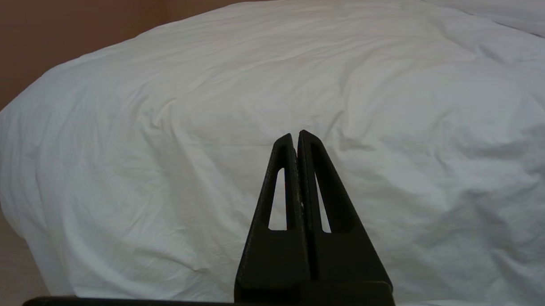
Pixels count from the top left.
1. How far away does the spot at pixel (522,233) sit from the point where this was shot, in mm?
424 millimetres
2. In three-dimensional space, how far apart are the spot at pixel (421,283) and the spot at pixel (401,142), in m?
0.222 metres
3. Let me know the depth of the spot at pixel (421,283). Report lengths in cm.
44.7 centimetres
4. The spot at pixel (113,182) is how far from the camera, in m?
0.477 metres
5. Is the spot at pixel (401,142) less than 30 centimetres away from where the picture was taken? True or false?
false
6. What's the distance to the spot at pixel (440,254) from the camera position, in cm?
43.5 centimetres
